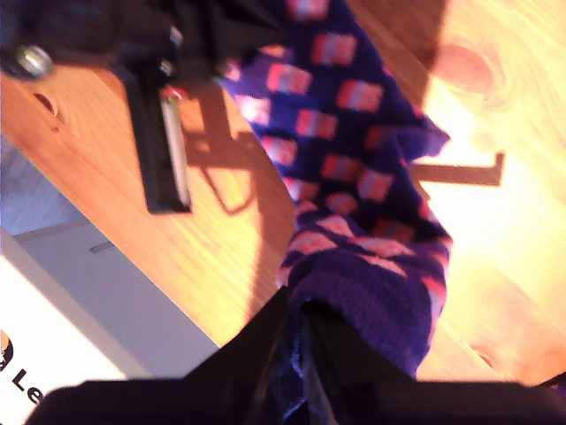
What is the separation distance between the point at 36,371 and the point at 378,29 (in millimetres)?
352

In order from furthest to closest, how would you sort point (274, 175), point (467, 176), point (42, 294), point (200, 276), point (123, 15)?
point (42, 294) → point (200, 276) → point (274, 175) → point (467, 176) → point (123, 15)

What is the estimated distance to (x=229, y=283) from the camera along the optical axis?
280 millimetres

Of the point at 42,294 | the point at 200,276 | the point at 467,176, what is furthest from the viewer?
the point at 42,294

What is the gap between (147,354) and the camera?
0.329 metres

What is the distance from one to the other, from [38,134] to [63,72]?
0.049 meters

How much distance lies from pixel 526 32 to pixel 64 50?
8.27 inches

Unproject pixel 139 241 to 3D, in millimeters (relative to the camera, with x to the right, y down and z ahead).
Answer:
(-107, 21, 289)

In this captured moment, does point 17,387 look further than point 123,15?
Yes

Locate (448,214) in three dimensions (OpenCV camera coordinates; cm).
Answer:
(9.3, 0.1, 23.5)

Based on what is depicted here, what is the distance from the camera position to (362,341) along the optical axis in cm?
9.3

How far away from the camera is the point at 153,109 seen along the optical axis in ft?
0.527

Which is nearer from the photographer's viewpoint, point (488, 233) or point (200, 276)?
point (488, 233)

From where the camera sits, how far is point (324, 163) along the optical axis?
0.227m

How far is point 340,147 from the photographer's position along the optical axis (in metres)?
0.223

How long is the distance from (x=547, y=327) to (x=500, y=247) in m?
0.056

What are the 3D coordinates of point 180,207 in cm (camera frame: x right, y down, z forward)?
(-4.5, -0.2, 16.8)

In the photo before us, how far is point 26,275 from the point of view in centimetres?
31.5

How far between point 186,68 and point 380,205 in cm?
11.7

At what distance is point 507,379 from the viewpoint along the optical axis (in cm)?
25.1

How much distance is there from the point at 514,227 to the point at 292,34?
0.163 meters

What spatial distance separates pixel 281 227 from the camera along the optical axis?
26.1 centimetres

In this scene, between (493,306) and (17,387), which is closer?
(493,306)
